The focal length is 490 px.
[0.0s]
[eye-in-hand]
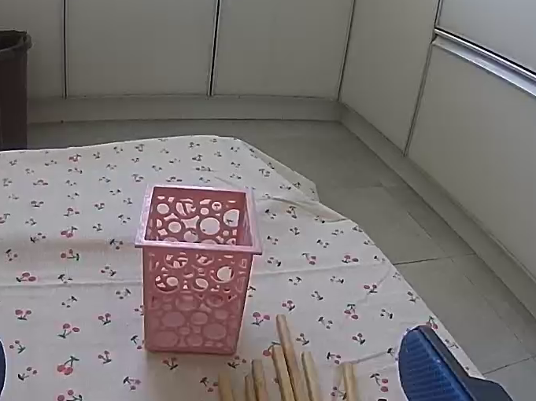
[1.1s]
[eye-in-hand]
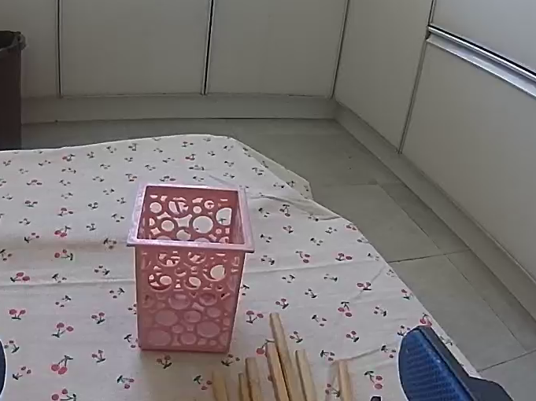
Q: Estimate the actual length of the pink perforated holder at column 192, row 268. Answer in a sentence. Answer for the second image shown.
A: The real-world length of the pink perforated holder at column 192, row 268 comes to approximately 12.5 cm.
